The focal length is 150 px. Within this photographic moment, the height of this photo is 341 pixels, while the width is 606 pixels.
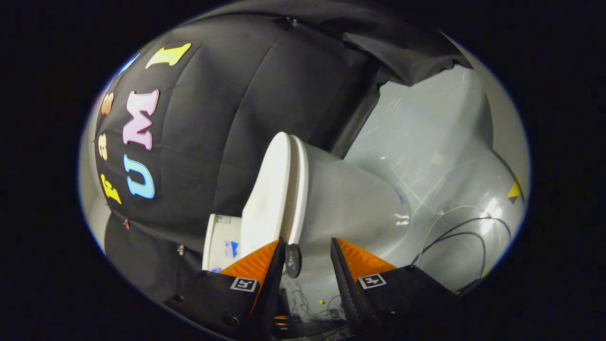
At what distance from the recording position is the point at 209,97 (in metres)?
0.490

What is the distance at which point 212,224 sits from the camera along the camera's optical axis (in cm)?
50.7

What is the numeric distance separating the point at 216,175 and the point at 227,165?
4.03 inches

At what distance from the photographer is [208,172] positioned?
687 millimetres

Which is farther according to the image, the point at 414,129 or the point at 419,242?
the point at 414,129

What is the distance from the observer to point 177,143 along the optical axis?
550 millimetres

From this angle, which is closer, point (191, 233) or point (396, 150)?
point (396, 150)

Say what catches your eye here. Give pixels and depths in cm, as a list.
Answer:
- grey floor (426,138): 41.7 cm

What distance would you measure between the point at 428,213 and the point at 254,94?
817 mm

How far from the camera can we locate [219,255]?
407 mm

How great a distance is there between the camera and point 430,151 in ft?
1.310

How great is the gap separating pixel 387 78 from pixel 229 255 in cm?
119.2

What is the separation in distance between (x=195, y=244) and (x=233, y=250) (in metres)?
0.915

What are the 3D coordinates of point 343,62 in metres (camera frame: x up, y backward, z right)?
(0.635, -0.538, 0.177)

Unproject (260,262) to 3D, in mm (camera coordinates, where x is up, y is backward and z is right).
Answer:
(-74, -96, -35)

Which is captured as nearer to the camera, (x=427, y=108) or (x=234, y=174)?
(x=427, y=108)

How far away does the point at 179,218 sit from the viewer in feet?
2.526

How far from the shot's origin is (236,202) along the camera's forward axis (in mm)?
838
